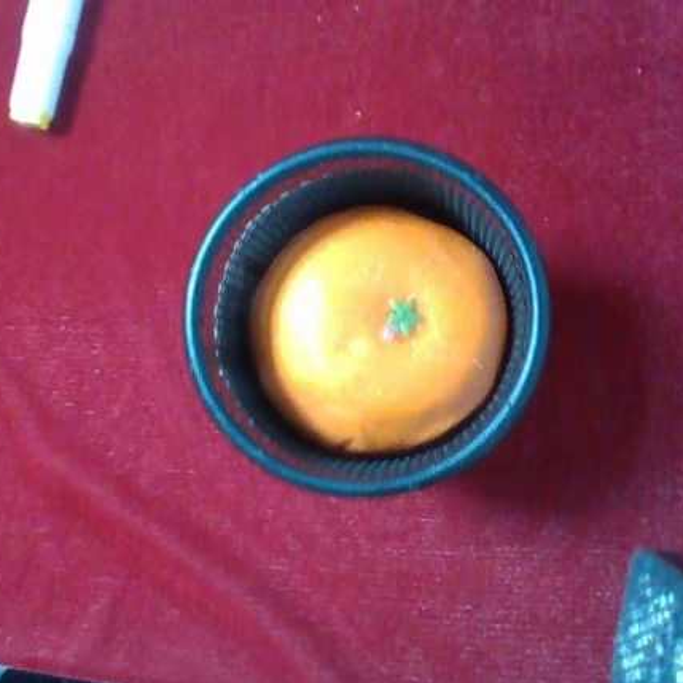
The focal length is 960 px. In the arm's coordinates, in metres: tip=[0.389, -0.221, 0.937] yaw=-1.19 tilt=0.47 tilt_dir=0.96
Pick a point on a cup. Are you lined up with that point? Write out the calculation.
Cup: pixel (222, 341)
Where the gripper would land: (352, 507)
Gap right in the picture ≈ -0.037 m
Gap up in the picture ≈ 0.043 m
Picture right, in the arm's axes = (cos(yaw), sin(yaw)) = (cos(-1.19), sin(-1.19)) = (0.372, -0.928)
Picture up, in the arm's axes = (-sin(yaw), cos(yaw)) = (0.928, 0.372)
Move = gap right · picture right + gap up · picture up = -0.037 · (0.372, -0.928) + 0.043 · (0.928, 0.372) = (0.026, 0.050) m
Target = tip + move = (0.389, -0.221) + (0.026, 0.050) = (0.415, -0.171) m
Length of the move = √(0.026² + 0.050²) = 0.056 m
Lined up (within 0.02 m)? 0.056 ≥ 0.02, so no
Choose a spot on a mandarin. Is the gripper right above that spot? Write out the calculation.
Mandarin: pixel (386, 325)
Where the gripper would land: (352, 507)
Gap right in the picture ≈ 0.007 m
Gap up in the picture ≈ 0.047 m
Picture right, in the arm's axes = (cos(yaw), sin(yaw)) = (cos(-1.19), sin(-1.19)) = (0.372, -0.928)
Picture up, in the arm's axes = (-sin(yaw), cos(yaw)) = (0.928, 0.372)
Move = gap right · picture right + gap up · picture up = 0.007 · (0.372, -0.928) + 0.047 · (0.928, 0.372) = (0.046, 0.011) m
Target = tip + move = (0.389, -0.221) + (0.046, 0.011) = (0.435, -0.210) m
Length of the move = √(0.046² + 0.011²) = 0.047 m
Lined up (within 0.02 m)? 0.047 ≥ 0.02, so no
